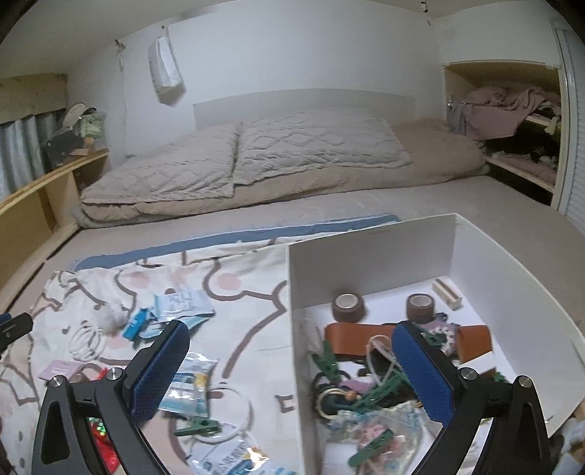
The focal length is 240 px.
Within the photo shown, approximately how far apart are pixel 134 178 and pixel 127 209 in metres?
0.132

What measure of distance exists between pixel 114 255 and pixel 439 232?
2.506 feet

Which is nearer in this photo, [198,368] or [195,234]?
[198,368]

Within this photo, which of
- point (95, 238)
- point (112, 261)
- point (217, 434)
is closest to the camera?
point (217, 434)

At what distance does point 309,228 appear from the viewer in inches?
22.60

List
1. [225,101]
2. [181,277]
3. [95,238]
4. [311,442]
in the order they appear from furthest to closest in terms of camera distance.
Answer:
1. [225,101]
2. [95,238]
3. [181,277]
4. [311,442]

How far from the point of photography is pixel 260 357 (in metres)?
0.280

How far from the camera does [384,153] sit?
2.714 ft

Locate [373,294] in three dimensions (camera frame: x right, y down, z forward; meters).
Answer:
(0.125, 0.088, 0.350)

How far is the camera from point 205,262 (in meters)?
0.457

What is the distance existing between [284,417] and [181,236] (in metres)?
0.578

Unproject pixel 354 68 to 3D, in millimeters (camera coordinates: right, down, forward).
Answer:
(306, -853, 958)

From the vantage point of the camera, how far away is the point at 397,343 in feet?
0.321

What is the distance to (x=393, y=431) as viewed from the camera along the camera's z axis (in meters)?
0.150

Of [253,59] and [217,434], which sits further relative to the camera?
[253,59]

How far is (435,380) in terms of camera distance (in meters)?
0.062

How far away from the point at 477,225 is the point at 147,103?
1473 millimetres

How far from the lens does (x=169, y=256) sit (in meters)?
0.482

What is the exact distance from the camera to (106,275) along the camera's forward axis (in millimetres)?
450

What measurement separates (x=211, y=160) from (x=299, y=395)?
0.846 metres

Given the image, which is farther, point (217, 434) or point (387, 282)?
point (387, 282)

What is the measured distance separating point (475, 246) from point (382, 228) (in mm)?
141

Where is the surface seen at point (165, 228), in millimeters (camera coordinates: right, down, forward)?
(-423, -37, 724)
